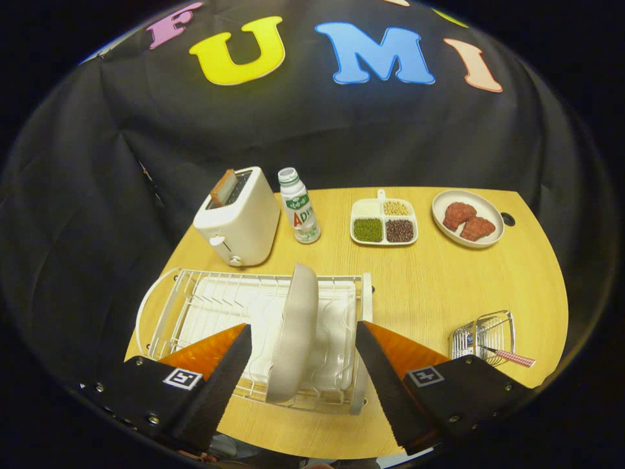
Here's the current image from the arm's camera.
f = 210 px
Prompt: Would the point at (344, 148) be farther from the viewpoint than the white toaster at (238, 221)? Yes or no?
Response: yes

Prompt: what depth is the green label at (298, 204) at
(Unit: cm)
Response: around 41.5 cm

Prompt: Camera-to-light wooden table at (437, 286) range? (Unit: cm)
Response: around 36.0 cm

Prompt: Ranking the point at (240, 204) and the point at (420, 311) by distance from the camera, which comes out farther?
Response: the point at (240, 204)

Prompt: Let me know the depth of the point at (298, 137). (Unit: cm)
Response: around 62.2 cm

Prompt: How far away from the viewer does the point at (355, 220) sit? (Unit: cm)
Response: around 51.7 cm

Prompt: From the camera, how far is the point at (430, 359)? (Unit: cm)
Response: around 8.0 cm

